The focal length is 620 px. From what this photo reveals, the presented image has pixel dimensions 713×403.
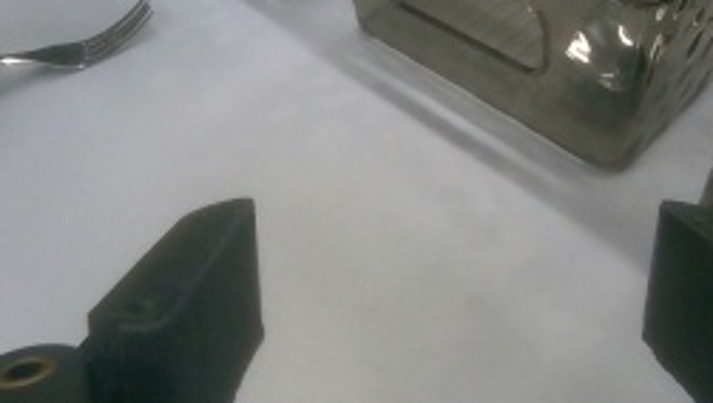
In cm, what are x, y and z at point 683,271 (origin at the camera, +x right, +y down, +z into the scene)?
(4.8, 1.0, 8.8)

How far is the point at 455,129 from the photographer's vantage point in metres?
0.253

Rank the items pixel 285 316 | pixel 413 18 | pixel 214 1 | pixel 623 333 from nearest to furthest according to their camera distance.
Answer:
pixel 623 333, pixel 285 316, pixel 413 18, pixel 214 1

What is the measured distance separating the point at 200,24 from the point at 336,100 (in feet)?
0.339

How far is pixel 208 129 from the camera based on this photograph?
0.280 m

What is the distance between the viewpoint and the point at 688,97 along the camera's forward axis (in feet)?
0.747

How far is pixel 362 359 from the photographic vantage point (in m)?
0.201

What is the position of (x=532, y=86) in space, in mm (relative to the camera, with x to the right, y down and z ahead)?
(65, -42, 223)

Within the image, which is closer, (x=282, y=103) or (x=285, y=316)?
(x=285, y=316)

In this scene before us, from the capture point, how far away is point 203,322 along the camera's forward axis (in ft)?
0.253

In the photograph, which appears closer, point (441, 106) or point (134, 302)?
point (134, 302)

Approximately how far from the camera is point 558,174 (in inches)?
9.02

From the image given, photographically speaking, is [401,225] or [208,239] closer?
[208,239]

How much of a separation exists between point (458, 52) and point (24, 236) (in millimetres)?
193

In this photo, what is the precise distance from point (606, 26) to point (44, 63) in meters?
0.283

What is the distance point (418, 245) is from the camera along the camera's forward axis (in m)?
0.223

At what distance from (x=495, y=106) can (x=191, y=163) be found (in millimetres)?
131

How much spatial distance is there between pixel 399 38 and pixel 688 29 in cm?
12.6

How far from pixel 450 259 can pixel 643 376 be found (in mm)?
72

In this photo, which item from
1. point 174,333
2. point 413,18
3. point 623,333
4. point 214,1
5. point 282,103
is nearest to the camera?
point 174,333

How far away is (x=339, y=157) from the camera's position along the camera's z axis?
0.255 meters

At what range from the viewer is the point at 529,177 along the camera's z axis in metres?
0.231

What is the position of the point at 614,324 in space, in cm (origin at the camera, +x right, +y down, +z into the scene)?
(8.2, 3.9, 19.1)
